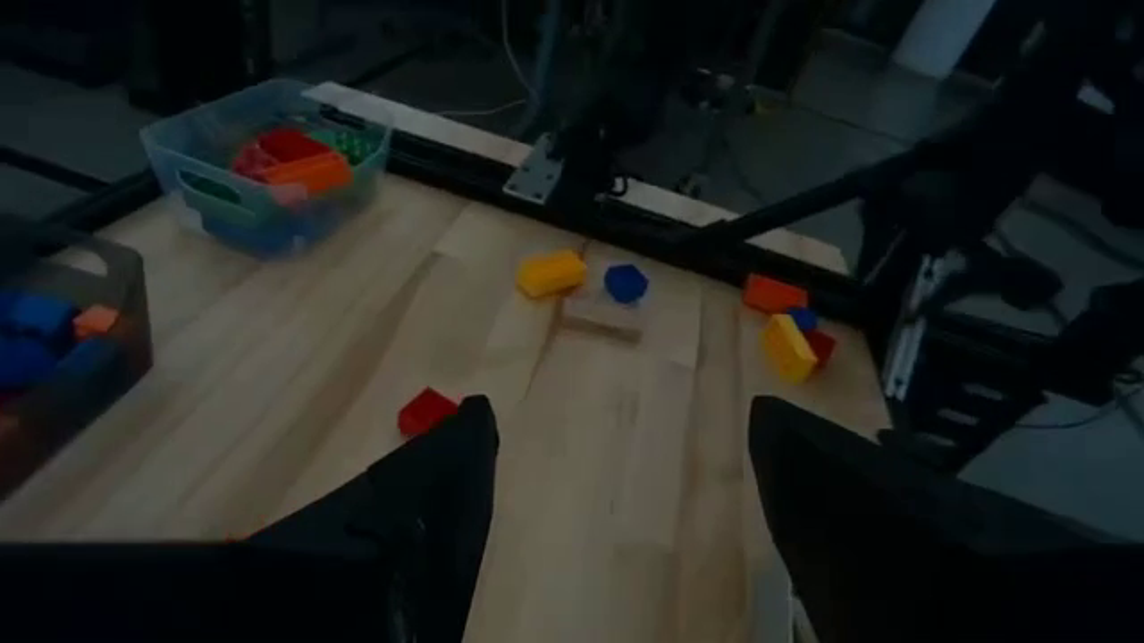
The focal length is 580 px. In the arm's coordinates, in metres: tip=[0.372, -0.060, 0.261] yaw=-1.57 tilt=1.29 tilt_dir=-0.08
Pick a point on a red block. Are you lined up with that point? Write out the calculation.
Red block: pixel (422, 409)
Where the gripper would land if it went straight down: below the picture
Gap right in the picture ~ -0.056 m
Gap up in the picture ~ 0.208 m
Picture right, in the arm's axes = (cos(yaw), sin(yaw)) = (cos(-1.57), sin(-1.57)) = (0.001, -1.000)
Picture up, in the arm's axes = (-sin(yaw), cos(yaw)) = (1.000, 0.001)
Move = gap right * picture right + gap up * picture up = -0.056 * (0.001, -1.000) + 0.208 * (1.000, 0.001) = (0.208, 0.056) m
New position = tip + move = (0.372, -0.060) + (0.208, 0.056) = (0.580, -0.004) m
Length of the move = sqrt(0.208**2 + 0.056**2) = 0.215 m
Lined up (within 0.02 m)? 0.215 >= 0.02, so no
